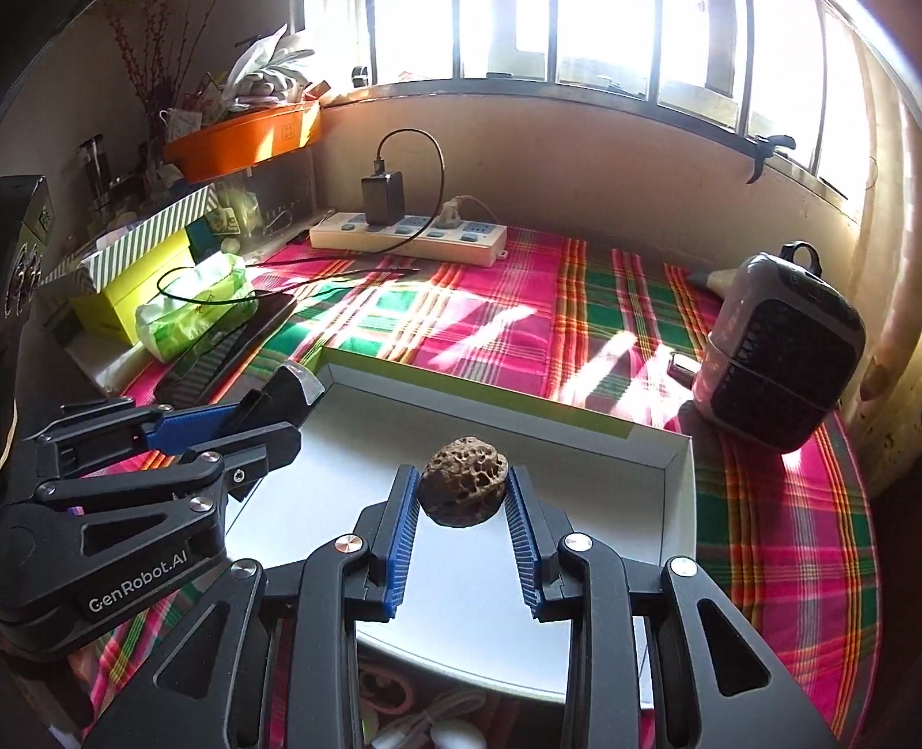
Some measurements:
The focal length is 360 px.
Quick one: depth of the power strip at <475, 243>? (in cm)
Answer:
35.9 centimetres.
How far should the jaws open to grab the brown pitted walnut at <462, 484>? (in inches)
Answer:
Around 1.0 inches, I'd say.
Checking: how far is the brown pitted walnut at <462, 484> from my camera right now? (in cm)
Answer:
Approximately 10.4 centimetres.
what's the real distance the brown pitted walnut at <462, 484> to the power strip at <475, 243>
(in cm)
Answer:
Around 31.5 centimetres, point to point.
